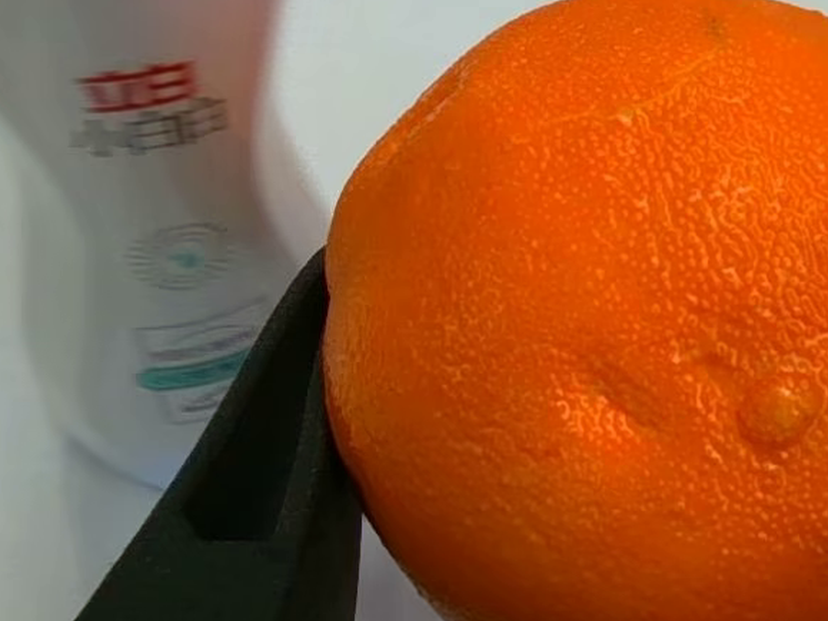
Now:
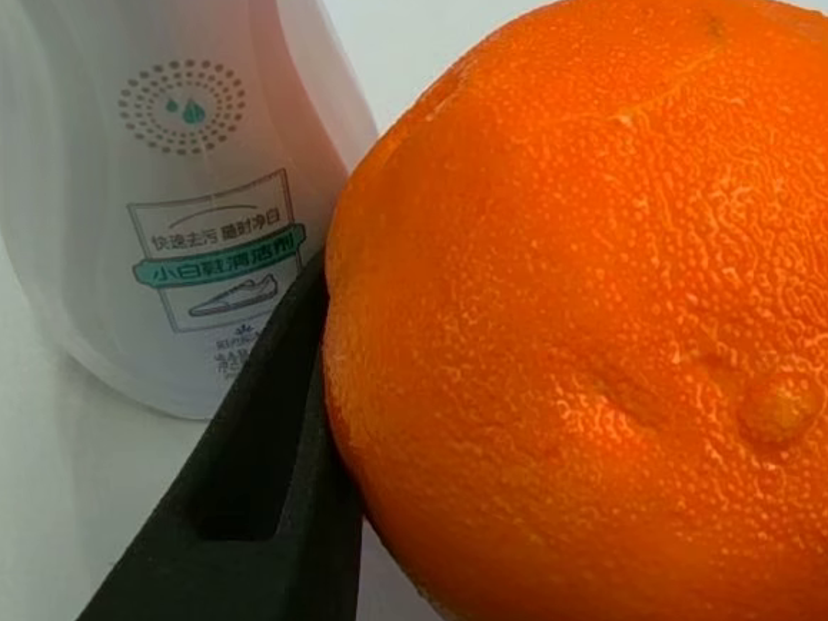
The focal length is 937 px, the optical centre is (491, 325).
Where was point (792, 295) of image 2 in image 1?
moved
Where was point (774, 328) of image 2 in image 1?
moved
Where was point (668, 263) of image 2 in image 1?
moved
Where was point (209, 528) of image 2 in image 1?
on the gripper
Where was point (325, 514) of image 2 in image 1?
on the gripper
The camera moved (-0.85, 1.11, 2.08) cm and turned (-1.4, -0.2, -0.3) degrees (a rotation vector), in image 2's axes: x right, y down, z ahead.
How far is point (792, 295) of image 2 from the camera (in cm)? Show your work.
Match in image 1: it moved, so can't triangulate
Depth by eye ≈ 7.3 cm
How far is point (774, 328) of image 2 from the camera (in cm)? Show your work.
Match in image 1: it moved, so can't triangulate
Depth by eye ≈ 7.3 cm
